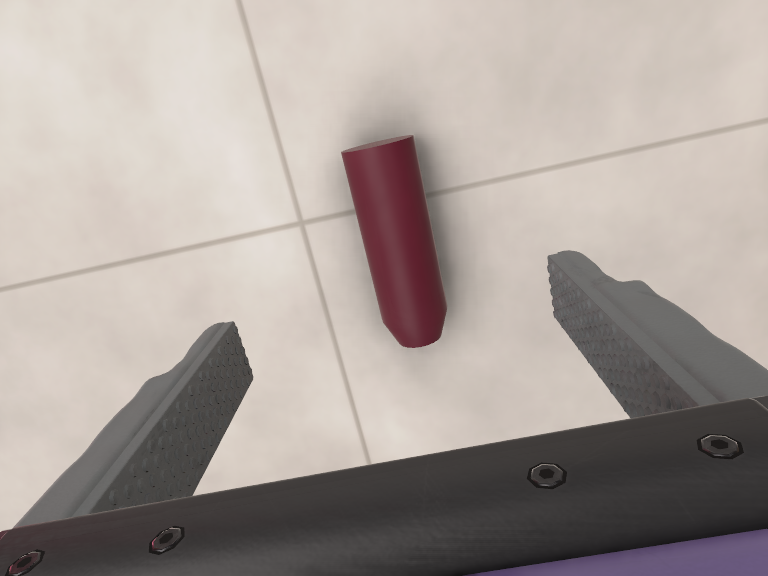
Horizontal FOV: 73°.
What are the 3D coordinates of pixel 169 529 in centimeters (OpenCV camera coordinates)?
(-2.9, 3.3, 7.1)

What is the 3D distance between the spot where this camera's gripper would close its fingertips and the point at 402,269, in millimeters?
72

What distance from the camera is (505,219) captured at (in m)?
0.281

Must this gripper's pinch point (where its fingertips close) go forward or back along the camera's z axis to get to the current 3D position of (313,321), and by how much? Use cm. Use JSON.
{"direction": "forward", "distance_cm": 11.8}

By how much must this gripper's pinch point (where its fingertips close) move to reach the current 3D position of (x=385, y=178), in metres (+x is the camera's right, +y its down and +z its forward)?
(-0.003, -0.061, 0.054)

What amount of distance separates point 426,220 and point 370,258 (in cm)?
3.4

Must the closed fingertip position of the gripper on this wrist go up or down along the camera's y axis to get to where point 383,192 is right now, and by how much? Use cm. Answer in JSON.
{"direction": "up", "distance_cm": 5.5}

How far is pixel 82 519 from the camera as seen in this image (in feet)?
0.256

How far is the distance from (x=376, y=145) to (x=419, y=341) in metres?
0.101

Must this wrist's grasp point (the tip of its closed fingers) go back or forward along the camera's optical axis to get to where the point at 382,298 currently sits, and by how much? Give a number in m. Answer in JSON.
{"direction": "forward", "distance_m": 0.081}

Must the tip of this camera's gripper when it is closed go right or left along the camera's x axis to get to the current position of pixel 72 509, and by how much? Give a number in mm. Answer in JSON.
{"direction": "left", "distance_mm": 62}

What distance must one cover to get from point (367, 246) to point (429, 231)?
0.104ft

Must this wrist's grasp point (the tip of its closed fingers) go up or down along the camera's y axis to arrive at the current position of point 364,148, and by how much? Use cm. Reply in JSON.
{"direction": "up", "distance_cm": 7.5}

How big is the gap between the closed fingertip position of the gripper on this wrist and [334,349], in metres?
0.130

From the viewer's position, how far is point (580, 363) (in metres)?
0.309

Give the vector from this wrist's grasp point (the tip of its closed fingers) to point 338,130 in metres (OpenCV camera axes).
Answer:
(-0.027, -0.092, 0.082)

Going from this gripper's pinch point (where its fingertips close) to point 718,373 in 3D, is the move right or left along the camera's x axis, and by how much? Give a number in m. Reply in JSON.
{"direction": "right", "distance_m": 0.056}

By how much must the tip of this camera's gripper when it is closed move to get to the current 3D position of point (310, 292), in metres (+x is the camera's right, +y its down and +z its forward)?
(-0.045, -0.009, 0.112)

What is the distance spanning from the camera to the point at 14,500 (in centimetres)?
35.2

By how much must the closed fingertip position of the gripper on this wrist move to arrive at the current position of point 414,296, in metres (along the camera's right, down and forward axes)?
(0.012, -0.007, 0.073)
